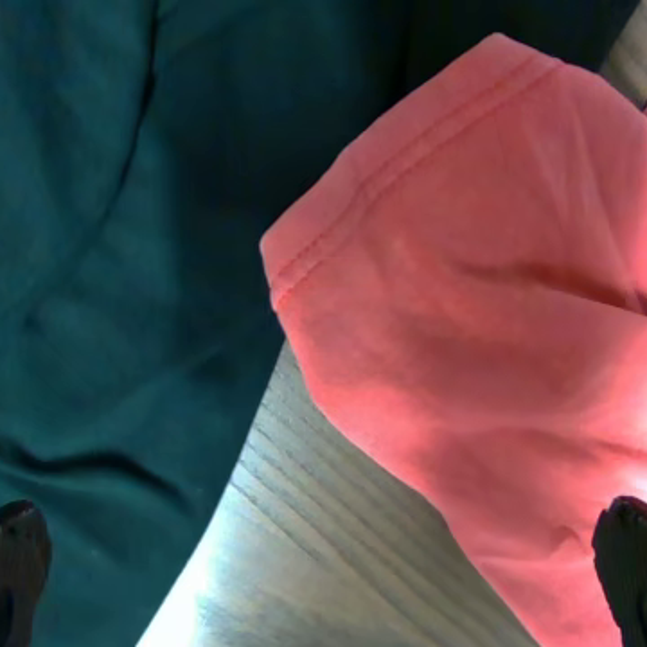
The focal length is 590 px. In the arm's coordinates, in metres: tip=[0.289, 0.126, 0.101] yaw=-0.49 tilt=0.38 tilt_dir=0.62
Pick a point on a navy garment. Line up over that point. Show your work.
Navy garment: pixel (29, 160)
Spot straight below the gripper: (266, 384)
Error right in the image ≈ -0.071 m
Error up in the image ≈ 0.072 m
Image right, in the arm's axes = (cos(yaw), sin(yaw)) = (cos(-0.49), sin(-0.49)) = (0.882, -0.471)
Image up, in the arm's axes = (-sin(yaw), cos(yaw)) = (0.471, 0.882)
Move = error right * image right + error up * image up = -0.071 * (0.882, -0.471) + 0.072 * (0.471, 0.882) = (-0.029, 0.097) m
New position = tip + move = (0.289, 0.126) + (-0.029, 0.097) = (0.260, 0.223) m
Distance to move = sqrt((-0.029)^2 + 0.097^2) = 0.101 m
Lined up before moving (within 0.02 m)? 0.101 >= 0.02, so no
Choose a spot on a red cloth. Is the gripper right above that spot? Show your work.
Red cloth: pixel (584, 281)
Spot straight below the gripper: (266, 384)
Error right in the image ≈ 0.113 m
Error up in the image ≈ 0.037 m
Image right, in the arm's axes = (cos(yaw), sin(yaw)) = (cos(-0.49), sin(-0.49)) = (0.882, -0.471)
Image up, in the arm's axes = (-sin(yaw), cos(yaw)) = (0.471, 0.882)
Move = error right * image right + error up * image up = 0.113 * (0.882, -0.471) + 0.037 * (0.471, 0.882) = (0.117, -0.021) m
New position = tip + move = (0.289, 0.126) + (0.117, -0.021) = (0.406, 0.105) m
Distance to move = sqrt(0.117^2 + (-0.021)^2) = 0.119 m
Lined up (within 0.02 m)? 0.119 >= 0.02, so no
